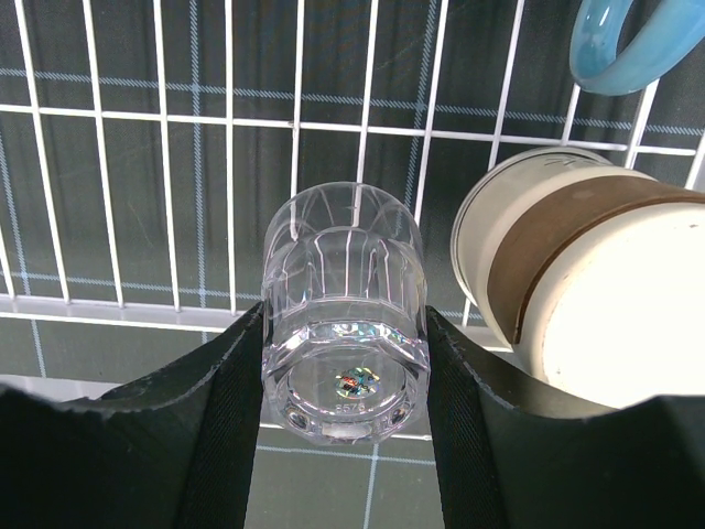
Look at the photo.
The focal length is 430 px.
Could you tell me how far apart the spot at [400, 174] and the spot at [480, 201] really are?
Estimated: 6.0 cm.
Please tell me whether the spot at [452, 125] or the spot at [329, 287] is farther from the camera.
The spot at [452, 125] is more distant.
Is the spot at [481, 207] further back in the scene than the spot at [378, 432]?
Yes
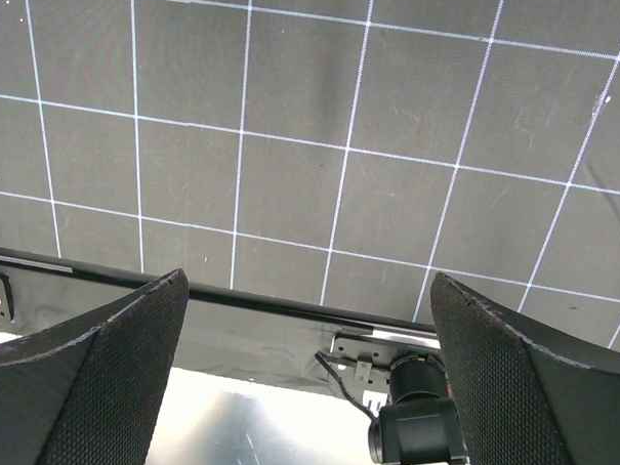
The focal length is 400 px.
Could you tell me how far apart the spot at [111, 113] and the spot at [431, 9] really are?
Estimated: 31.8 cm.
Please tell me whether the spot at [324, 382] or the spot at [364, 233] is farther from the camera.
The spot at [324, 382] is more distant.
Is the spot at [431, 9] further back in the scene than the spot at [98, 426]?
Yes
